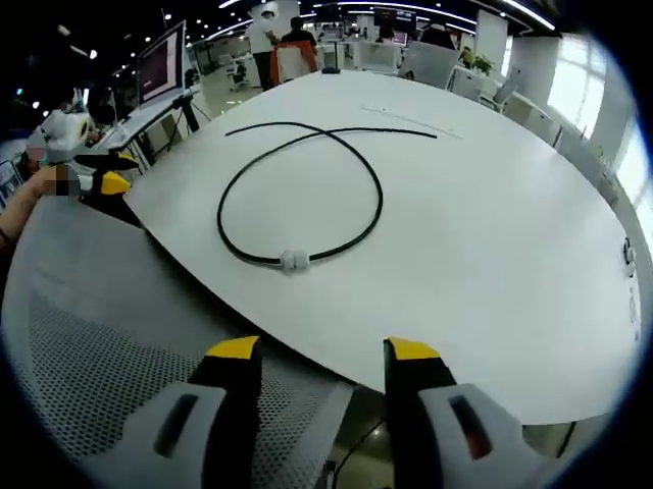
> For this image, determine the depth of the spot at x=428, y=396.
5.4 centimetres
> How far is it from the spot at x=346, y=370 over to the spot at x=428, y=396?
15.0 centimetres
> In three-dimensional space, how far apart are the spot at x=378, y=339 and the spot at x=462, y=317?
10.7 centimetres
> Tell me how far it is between the spot at x=353, y=201 and the spot at x=239, y=214.
16.7 centimetres
> Depth estimate for the spot at x=401, y=149, please.
37.3 centimetres
> Quick one: depth of the spot at x=462, y=317?
20.6 centimetres
> how much behind the spot at x=378, y=339 is the spot at x=353, y=201
9.8 centimetres
